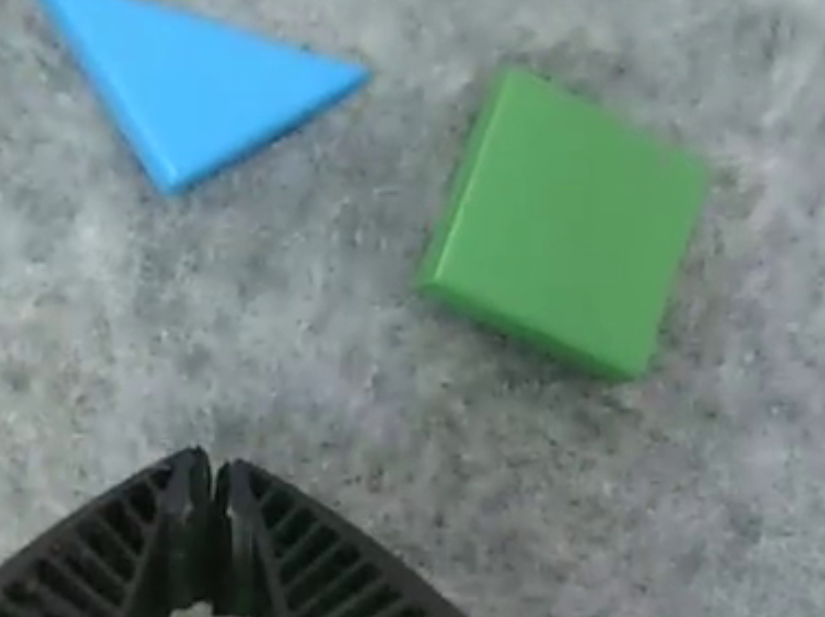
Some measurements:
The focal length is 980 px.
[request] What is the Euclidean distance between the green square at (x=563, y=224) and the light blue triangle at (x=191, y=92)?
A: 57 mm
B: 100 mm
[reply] A
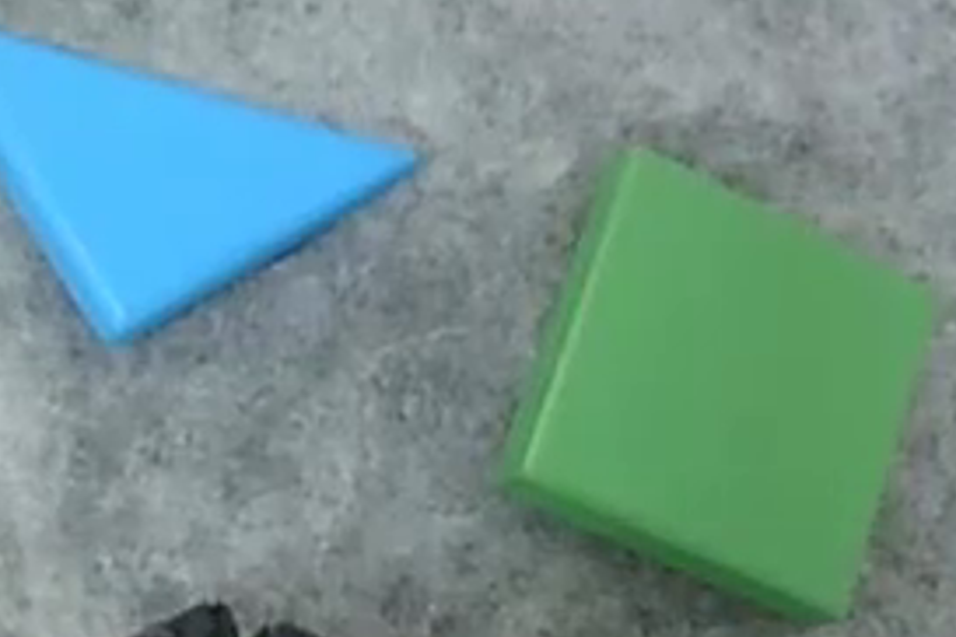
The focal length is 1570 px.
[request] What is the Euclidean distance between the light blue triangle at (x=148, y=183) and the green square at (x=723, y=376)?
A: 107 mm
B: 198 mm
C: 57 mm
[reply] C
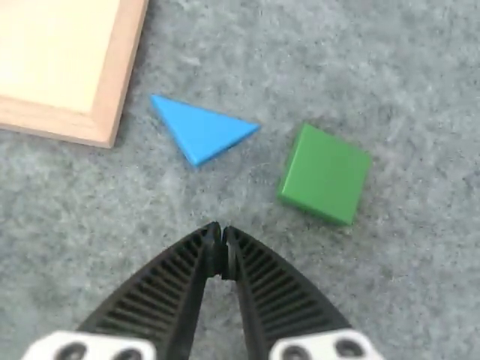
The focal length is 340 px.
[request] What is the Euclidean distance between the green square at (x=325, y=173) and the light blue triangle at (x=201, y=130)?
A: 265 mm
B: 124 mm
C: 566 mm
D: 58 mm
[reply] D
